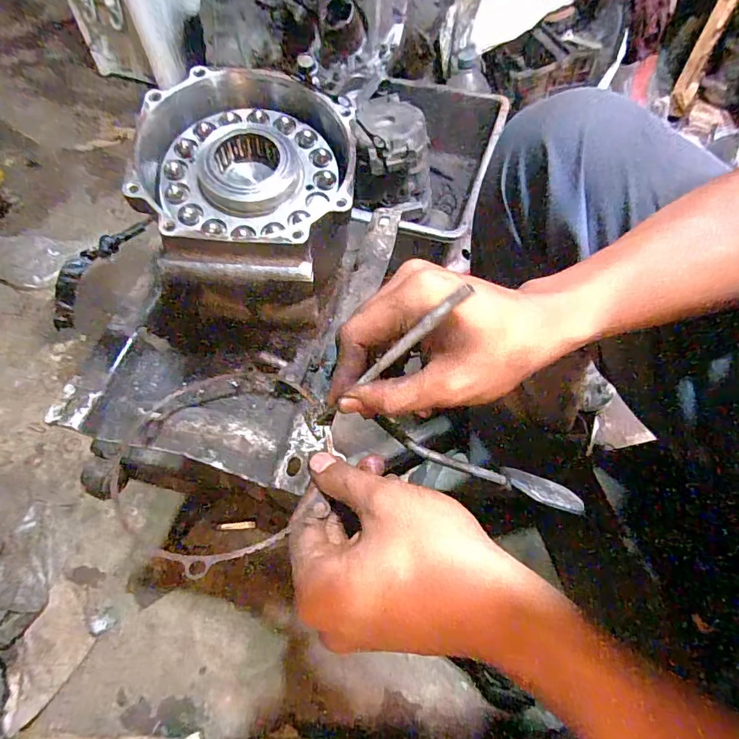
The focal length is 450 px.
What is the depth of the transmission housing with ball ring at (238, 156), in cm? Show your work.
Edges: (132, 156), (355, 156)
Real size ~ 13.2 cm
Apparent size = 355 - 132 = 223 px
Distance from the camera = focal length * real size / apparent size = 450 * 13.2 / 223 = 26.6 cm
